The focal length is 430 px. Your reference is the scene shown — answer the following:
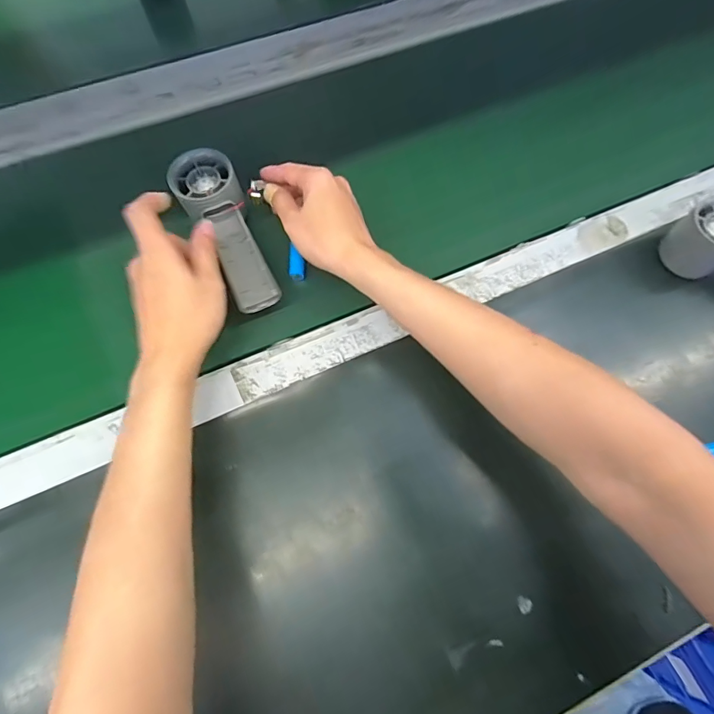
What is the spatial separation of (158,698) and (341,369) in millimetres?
236

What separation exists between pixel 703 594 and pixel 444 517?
17.3 centimetres

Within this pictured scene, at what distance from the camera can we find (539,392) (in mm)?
264

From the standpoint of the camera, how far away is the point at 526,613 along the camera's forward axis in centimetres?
31.3

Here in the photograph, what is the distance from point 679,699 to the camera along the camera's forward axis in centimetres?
40.9

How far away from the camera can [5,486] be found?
1.165ft

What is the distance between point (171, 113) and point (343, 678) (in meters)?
0.576

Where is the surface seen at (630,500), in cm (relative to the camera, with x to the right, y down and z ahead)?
(15.8, 8.2, 23.5)

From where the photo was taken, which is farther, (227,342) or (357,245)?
(227,342)

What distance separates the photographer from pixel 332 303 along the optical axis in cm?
43.7

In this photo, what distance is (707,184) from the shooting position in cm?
43.0

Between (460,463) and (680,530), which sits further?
(460,463)

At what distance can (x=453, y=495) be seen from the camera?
34.6 centimetres

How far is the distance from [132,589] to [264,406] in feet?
0.528

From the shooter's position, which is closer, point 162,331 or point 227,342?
point 162,331

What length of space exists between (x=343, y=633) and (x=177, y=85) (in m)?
0.578

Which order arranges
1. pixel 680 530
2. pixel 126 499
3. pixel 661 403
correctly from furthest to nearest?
pixel 661 403 → pixel 126 499 → pixel 680 530

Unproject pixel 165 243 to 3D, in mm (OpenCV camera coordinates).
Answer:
(-144, -87, 337)

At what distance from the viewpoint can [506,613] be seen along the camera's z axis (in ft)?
1.029

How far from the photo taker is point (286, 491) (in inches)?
13.86

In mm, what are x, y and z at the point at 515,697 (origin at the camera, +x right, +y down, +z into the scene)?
(112, 239, 293)

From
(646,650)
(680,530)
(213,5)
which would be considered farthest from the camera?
(213,5)

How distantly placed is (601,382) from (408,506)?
17.9 centimetres
